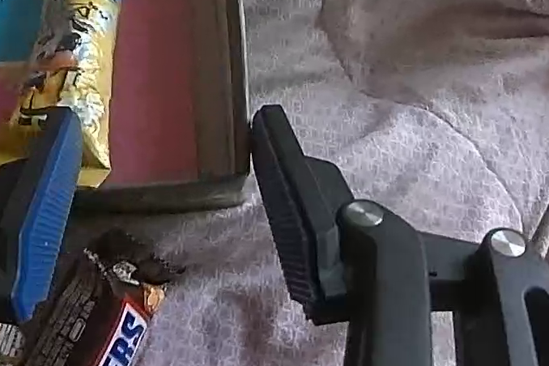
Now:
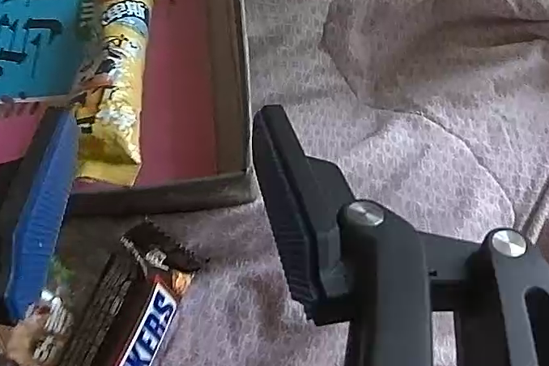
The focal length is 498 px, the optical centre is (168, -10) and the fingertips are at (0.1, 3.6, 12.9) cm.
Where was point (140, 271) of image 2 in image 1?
[106, 288]
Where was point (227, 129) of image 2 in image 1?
[210, 117]
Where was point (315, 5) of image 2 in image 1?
out of view
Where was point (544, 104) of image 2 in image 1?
out of view
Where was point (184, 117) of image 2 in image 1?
[159, 98]
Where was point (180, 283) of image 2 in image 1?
[153, 300]
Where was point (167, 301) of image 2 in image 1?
[137, 322]
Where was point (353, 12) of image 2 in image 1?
out of view
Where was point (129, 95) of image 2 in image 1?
[97, 80]
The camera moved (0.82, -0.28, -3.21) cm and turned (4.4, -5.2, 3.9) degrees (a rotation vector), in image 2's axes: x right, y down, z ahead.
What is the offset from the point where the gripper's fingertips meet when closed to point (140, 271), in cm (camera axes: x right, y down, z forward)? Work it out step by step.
Same point in image 1: (106, 288)
Lens distortion: significant, but it mostly cancels in the depth
With the camera's turn undone = (106, 288) rotated by (-4.4, 5.2, -3.9) degrees = (172, 343)
Disparity in y = 343 − 271 = 72 px
Pixels from centre = 343 − (-10) = 353 px
Depth = (focal length × move down − pixels from centre × move ahead) / disparity = (498 × (-0.28) − 353 × (-3.21)) / 72 = (-139.44 − (-1133.13)) / 72 = 993.69 / 72 = 13.8 cm
Right of the camera ≈ -0.9 cm
Down from the camera ≈ 8.8 cm
Offset = (right, down, depth) − fingertips = (-0.9, 8.8, 13.8) − (0.1, 3.6, 12.9) = (-1.0, 5.2, 0.9) cm
Would the fingertips close on that exact spot? no
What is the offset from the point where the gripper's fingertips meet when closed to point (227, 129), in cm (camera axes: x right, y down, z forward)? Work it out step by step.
Same point in image 1: (210, 117)
Lens distortion: small
With the camera's turn undone = (210, 117) rotated by (-4.4, 5.2, -3.9) degrees = (268, 156)
Disparity in x = 268 − 227 = 41 px
Pixels from centre = 268 − 168 = 100 px
Depth = (focal length × move right − pixels from centre × move ahead) / disparity = (498 × 0.82 − 100 × (-3.21)) / 41 = (408.36 − (-321)) / 41 = 729.36 / 41 = 17.8 cm
Right of the camera ≈ 2.2 cm
Down from the camera ≈ 5.1 cm
Offset = (right, down, depth) − fingertips = (2.2, 5.1, 17.8) − (0.1, 3.6, 12.9) = (2.1, 1.5, 4.9) cm
Would the fingertips close on that exact spot? no
